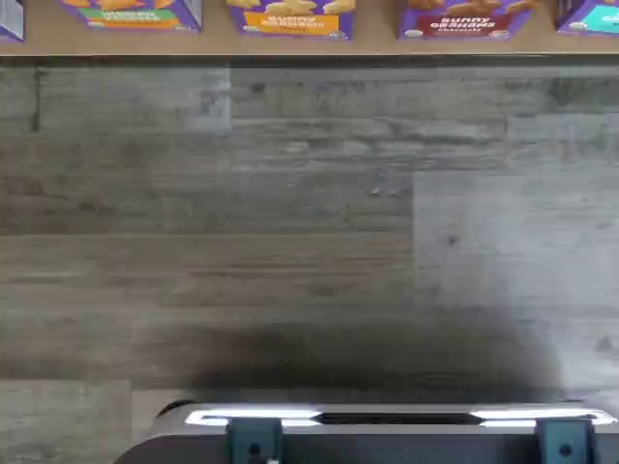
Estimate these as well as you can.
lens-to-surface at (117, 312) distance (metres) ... 0.804
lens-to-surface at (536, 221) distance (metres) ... 0.789
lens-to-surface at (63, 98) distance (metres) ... 0.804
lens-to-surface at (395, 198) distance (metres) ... 0.793
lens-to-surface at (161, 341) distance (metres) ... 0.802
